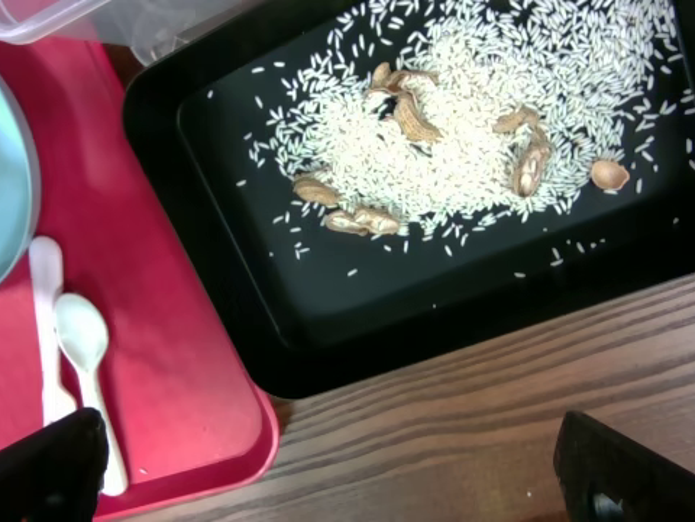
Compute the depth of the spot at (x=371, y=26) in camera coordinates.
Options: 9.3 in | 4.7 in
9.3 in
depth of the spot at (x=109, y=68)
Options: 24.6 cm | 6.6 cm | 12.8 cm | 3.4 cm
24.6 cm
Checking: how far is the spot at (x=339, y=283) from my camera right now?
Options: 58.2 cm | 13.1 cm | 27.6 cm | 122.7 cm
27.6 cm
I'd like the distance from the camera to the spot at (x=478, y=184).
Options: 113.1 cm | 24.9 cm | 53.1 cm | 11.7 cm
24.9 cm
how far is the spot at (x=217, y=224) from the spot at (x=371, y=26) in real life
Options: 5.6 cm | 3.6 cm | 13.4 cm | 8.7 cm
13.4 cm
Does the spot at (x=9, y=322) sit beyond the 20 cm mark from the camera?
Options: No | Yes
Yes
